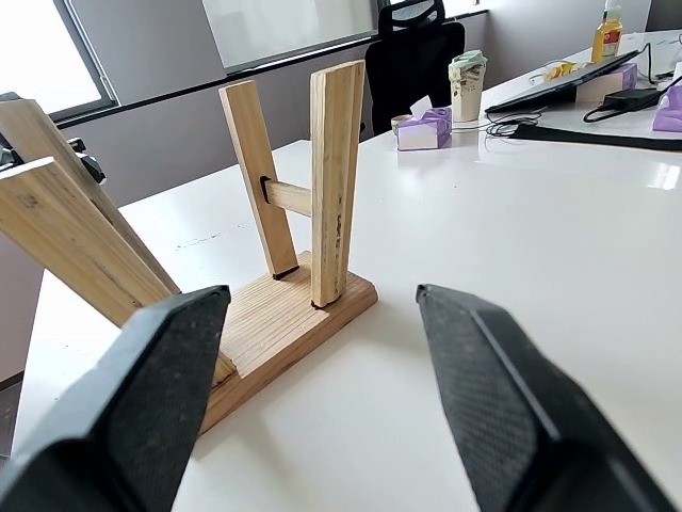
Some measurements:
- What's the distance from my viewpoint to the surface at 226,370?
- 26.1 cm.
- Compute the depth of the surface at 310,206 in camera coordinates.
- 25.8 cm.
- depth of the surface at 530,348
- 6.3 cm.
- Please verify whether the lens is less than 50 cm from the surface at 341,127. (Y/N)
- Y.
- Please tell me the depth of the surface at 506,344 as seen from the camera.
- 6.4 cm.
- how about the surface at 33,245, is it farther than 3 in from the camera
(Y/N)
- Y.
